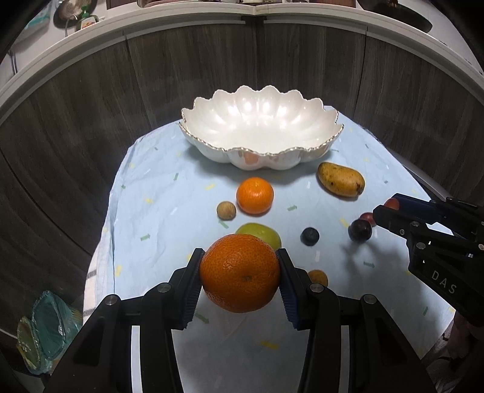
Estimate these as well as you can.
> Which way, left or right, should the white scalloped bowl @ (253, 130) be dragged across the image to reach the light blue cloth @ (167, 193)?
left
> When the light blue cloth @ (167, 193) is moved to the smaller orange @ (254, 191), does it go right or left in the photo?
right
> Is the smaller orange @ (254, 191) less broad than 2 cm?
no
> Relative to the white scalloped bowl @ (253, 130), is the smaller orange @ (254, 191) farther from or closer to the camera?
closer
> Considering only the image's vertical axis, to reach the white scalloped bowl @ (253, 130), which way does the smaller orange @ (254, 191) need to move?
up
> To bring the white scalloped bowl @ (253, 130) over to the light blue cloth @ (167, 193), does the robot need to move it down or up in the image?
down
